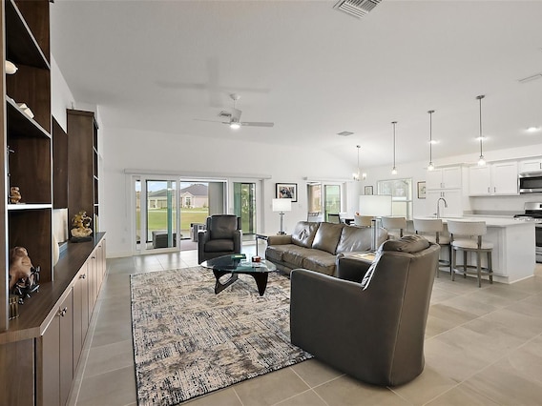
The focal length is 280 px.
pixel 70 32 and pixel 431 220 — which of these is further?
pixel 431 220

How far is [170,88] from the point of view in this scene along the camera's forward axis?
4.28 meters

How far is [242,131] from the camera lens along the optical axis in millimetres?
6982

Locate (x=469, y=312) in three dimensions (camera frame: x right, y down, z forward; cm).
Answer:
(220, 122, 314)

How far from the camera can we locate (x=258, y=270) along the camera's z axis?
11.5 feet

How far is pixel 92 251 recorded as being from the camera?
305 cm

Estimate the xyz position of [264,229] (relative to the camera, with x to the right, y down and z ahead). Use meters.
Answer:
(-0.18, 0.77, 8.31)

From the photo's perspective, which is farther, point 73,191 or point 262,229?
point 262,229

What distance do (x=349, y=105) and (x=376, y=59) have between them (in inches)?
65.1

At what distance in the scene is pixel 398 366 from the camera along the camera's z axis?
6.07 ft

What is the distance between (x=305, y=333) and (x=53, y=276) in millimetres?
1876

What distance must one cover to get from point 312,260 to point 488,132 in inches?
199

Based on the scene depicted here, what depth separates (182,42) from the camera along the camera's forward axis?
305cm

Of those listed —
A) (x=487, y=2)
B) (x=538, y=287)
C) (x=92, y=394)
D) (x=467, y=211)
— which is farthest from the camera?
(x=467, y=211)

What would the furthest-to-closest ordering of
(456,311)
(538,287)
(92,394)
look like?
1. (538,287)
2. (456,311)
3. (92,394)

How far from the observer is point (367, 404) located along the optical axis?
1.73 metres

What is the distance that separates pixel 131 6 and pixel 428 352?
12.8 ft

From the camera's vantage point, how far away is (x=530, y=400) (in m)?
1.76

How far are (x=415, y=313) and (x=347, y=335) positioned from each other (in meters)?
0.47

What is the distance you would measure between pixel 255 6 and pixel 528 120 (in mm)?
5697

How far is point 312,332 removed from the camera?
86.3 inches

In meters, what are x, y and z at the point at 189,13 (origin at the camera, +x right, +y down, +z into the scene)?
(-0.75, -1.74, 2.61)
